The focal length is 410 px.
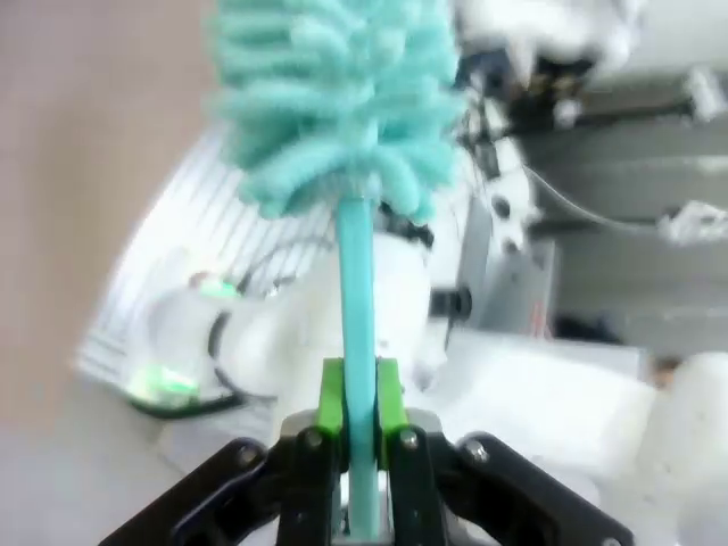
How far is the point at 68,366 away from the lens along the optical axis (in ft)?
1.104

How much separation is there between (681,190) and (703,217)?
1771 mm

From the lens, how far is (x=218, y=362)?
425 mm

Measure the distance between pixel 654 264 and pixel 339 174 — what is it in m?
2.828

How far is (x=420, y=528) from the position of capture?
0.075 meters

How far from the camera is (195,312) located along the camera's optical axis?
0.506 meters

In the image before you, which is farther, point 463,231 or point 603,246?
point 603,246

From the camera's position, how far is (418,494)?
0.085m

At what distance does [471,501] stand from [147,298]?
0.567 metres

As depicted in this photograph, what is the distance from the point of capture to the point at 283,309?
15.62 inches

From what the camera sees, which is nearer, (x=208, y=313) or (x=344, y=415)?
(x=344, y=415)

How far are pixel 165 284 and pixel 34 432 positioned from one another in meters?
0.305

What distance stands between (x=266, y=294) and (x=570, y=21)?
0.898m

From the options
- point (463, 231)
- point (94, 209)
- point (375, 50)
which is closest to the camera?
point (375, 50)

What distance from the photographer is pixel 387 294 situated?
328mm

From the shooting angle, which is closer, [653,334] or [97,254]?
[97,254]

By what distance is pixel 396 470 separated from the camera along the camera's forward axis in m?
0.094

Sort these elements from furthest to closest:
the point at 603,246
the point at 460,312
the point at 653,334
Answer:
the point at 603,246 → the point at 653,334 → the point at 460,312

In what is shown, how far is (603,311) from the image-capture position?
2.311 m

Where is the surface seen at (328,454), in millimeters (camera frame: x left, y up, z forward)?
(10, -45, 100)

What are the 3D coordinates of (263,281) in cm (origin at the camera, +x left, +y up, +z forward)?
(17.6, -0.3, 69.6)

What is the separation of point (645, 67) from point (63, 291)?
419.9cm

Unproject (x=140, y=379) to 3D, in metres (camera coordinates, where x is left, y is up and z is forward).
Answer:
(0.321, -0.142, 0.518)
